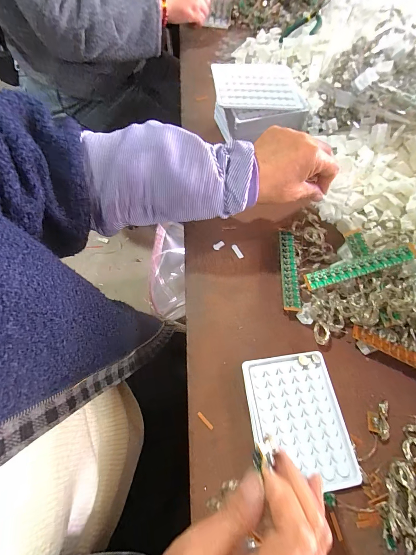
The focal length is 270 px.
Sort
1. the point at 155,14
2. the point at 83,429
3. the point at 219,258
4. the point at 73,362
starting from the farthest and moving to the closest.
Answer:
the point at 155,14 > the point at 219,258 > the point at 83,429 > the point at 73,362

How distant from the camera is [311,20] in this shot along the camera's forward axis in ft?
1.934

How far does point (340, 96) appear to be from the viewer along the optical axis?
402 mm

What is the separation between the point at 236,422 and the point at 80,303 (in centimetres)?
20.8

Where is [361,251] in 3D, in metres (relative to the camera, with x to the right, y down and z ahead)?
(0.197, -0.033, 0.349)

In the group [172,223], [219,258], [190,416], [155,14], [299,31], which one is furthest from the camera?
[172,223]

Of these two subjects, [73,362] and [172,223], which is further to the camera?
[172,223]

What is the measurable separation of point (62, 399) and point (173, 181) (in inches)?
9.18

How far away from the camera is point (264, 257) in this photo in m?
0.398

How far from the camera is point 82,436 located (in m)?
0.265

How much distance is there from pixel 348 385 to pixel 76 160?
392 mm

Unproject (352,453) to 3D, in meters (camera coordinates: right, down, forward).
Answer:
(0.151, 0.184, 0.284)

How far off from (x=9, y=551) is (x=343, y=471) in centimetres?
28.9

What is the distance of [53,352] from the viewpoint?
8.80 inches

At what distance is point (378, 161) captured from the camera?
1.306ft

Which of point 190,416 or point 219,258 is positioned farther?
point 219,258

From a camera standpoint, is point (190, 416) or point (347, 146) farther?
point (347, 146)

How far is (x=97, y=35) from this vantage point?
1.654 feet

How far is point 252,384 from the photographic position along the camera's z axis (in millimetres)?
307

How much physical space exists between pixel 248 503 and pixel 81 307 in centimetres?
20.2

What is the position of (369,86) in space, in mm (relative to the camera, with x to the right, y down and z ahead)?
(220, -261, 371)

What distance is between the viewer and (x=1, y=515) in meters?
0.190

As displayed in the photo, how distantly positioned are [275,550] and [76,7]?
0.756 m
